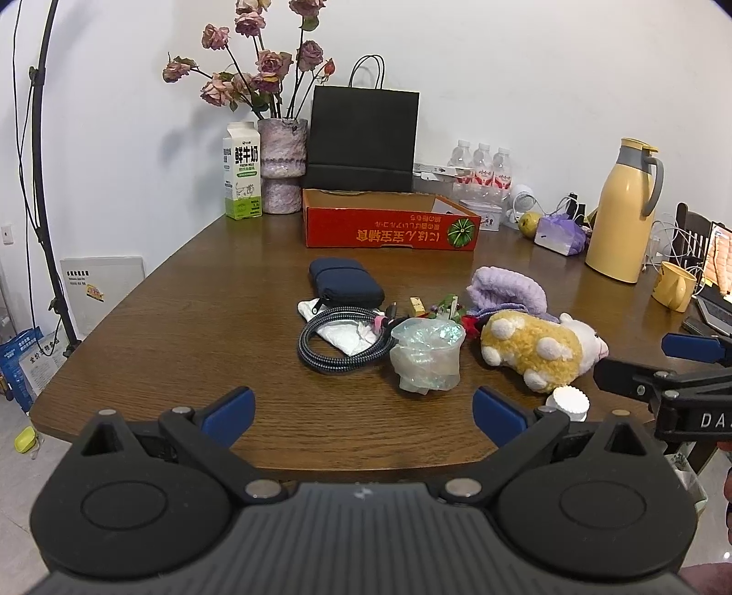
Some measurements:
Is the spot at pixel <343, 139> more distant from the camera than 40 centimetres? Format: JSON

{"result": true}

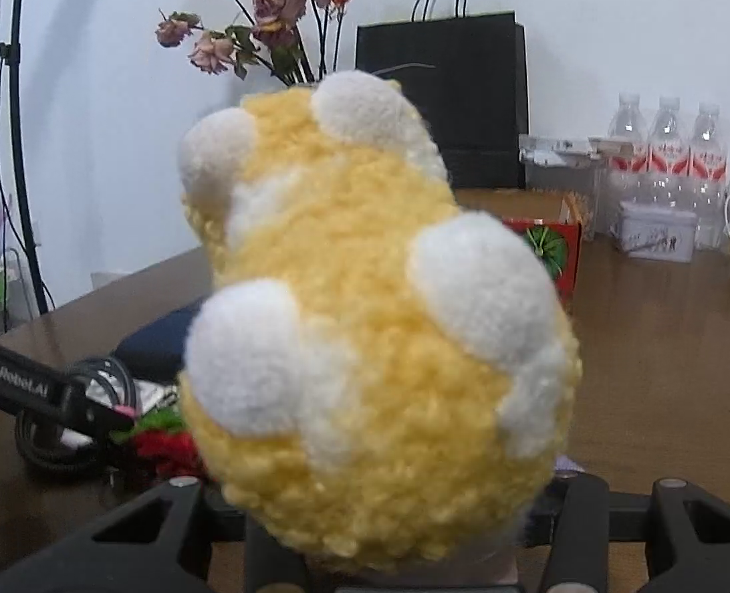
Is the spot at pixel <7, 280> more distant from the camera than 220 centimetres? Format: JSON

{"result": false}

